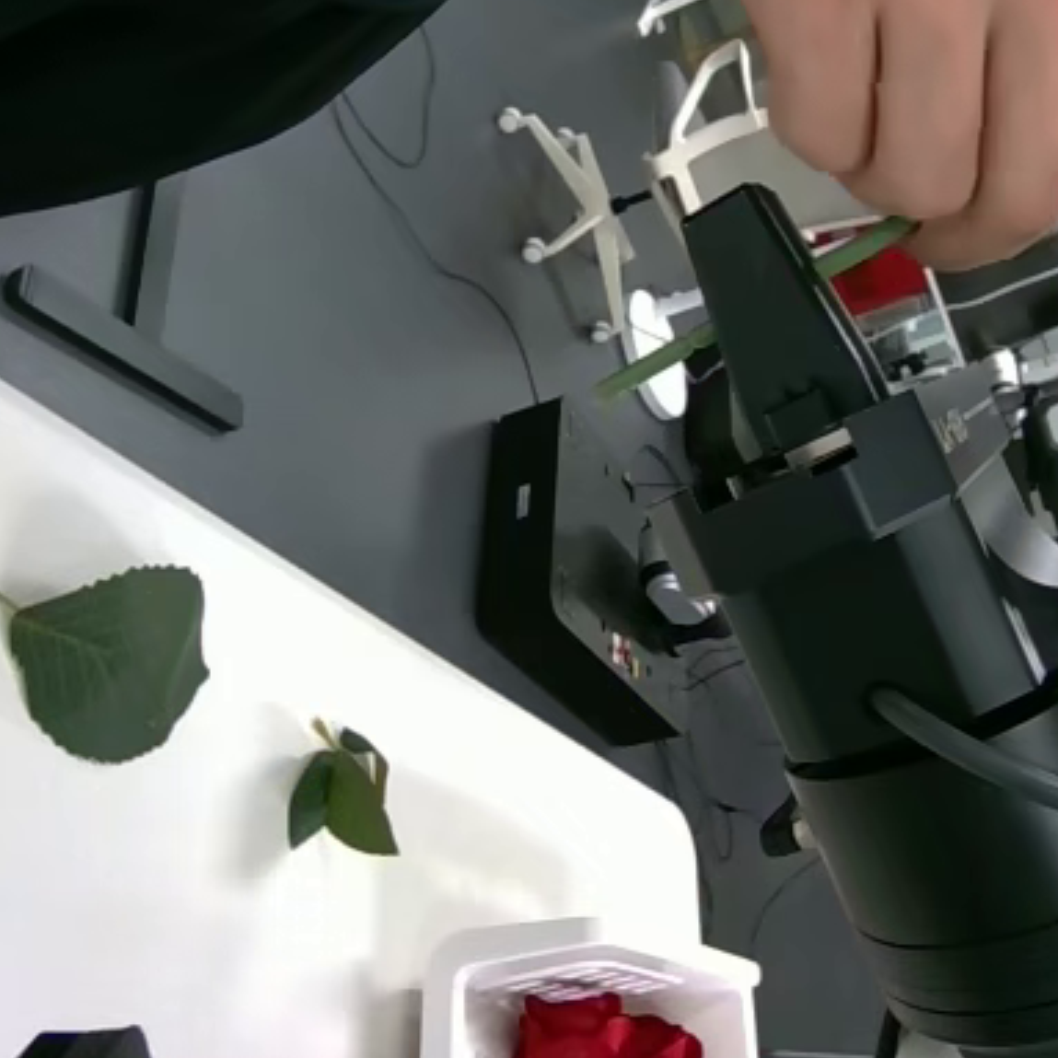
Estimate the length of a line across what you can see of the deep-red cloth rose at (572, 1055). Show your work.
Real span ≈ 6.9 cm
Endpoints: (515, 1055), (628, 1055)
Span in the image = 628 − 515 = 113 px
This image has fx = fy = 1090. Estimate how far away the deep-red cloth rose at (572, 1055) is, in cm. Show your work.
Depth = focal length × real span ÷ span in the image = 1090 × 6.9 ÷ 113 = 66.6 cm
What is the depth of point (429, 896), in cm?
65.4
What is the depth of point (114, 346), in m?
1.525
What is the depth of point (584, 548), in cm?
243.5
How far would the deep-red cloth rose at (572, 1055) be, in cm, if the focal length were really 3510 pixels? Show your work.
Depth = focal length × real span ÷ span in the image = 3510 × 6.9 ÷ 113 = 214.3 cm
